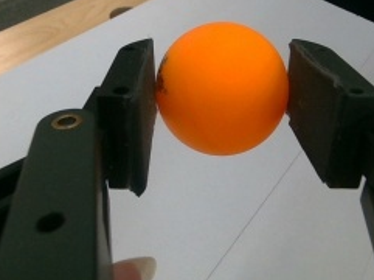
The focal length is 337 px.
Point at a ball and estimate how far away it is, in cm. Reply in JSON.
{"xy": [224, 87], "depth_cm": 10.4}
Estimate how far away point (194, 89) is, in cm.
10.5
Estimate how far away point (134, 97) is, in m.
0.082
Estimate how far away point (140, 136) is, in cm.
8.6
